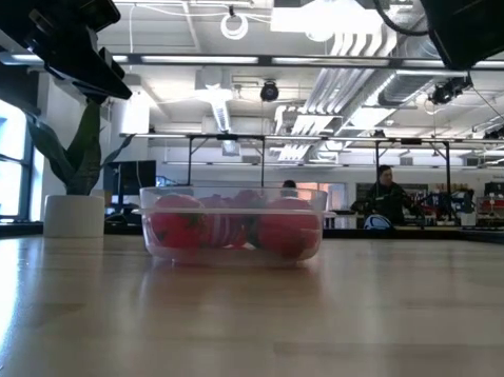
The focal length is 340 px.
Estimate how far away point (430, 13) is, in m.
0.205
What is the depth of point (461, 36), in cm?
20.4
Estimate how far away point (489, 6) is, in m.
0.187
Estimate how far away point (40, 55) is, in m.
0.378
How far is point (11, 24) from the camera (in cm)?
30.6
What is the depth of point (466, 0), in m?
0.188
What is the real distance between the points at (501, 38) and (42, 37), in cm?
39.7
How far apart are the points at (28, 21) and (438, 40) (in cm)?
36.1
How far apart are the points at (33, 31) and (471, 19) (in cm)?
41.1
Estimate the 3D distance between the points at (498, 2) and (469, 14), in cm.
1.3
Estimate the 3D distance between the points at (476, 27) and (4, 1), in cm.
37.3
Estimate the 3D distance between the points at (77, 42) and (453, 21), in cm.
35.2
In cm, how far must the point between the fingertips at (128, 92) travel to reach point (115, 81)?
1.7
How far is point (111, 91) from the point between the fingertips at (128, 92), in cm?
1.8
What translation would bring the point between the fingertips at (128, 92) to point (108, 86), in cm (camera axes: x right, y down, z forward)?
-1.9, -0.3, -1.0
